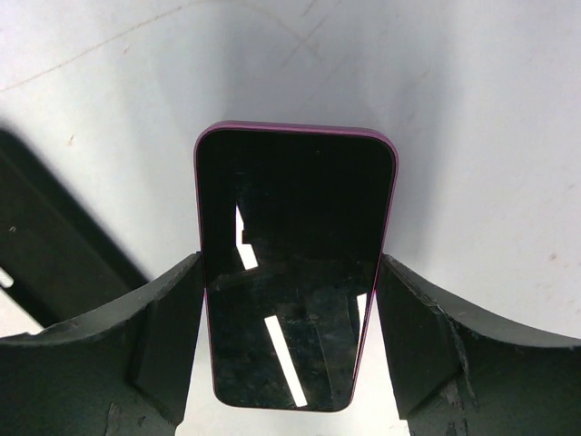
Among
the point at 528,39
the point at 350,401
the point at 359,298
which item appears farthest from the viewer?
the point at 350,401

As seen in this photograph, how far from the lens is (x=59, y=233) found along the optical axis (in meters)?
0.173

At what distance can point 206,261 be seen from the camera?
14.4cm

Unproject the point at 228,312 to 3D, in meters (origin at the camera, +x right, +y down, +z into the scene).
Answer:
(-0.029, 0.040, 0.154)

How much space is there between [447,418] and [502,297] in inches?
3.49

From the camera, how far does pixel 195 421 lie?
234 mm

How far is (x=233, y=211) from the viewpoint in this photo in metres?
0.133

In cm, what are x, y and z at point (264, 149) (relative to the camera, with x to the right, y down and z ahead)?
(-1.0, -2.4, 12.2)

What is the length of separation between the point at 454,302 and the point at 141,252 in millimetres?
145

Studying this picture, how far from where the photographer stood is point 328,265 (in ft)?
0.463

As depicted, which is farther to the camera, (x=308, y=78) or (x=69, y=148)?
(x=69, y=148)

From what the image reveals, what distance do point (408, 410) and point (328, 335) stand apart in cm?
5.4

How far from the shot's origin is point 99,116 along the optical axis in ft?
0.485

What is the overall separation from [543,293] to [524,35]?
0.100m

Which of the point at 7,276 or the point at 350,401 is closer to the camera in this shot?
the point at 350,401

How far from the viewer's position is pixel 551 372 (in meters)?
0.050

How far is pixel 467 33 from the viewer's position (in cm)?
11.0
